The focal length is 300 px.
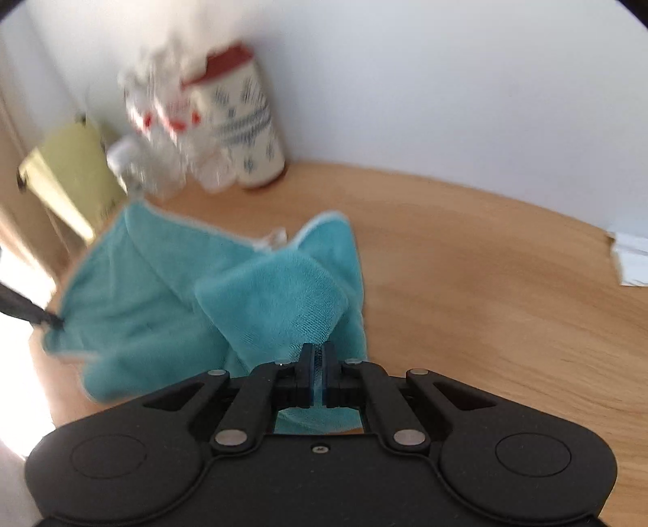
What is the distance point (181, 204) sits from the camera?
413mm

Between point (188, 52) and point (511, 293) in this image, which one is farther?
point (188, 52)

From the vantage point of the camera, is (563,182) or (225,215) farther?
(225,215)

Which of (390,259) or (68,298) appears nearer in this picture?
(390,259)

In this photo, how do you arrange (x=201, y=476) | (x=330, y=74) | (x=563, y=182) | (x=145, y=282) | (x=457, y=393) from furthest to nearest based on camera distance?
(x=145, y=282) → (x=330, y=74) → (x=563, y=182) → (x=457, y=393) → (x=201, y=476)

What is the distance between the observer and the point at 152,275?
0.314m

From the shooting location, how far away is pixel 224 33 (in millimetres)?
257

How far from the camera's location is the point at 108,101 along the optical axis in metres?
0.476

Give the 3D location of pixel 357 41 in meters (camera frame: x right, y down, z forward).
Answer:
(0.038, -0.215, 0.214)

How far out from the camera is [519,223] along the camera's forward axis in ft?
0.789

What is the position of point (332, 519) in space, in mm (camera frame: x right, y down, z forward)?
(3, 37, 36)

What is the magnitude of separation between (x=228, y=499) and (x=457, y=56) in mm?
291

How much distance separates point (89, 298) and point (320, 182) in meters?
0.344

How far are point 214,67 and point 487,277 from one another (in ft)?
1.014

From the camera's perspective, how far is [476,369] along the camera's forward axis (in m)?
0.186

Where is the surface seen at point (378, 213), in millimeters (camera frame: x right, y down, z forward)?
(63, -64, 294)

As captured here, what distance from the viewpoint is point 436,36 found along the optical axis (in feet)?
0.573

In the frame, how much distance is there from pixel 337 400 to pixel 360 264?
0.184 m

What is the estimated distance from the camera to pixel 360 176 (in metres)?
0.334

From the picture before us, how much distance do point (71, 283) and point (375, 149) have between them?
0.469 meters

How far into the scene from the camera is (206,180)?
38.5 centimetres

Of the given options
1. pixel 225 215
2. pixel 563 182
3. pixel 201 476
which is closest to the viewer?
pixel 201 476

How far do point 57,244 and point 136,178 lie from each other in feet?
2.006
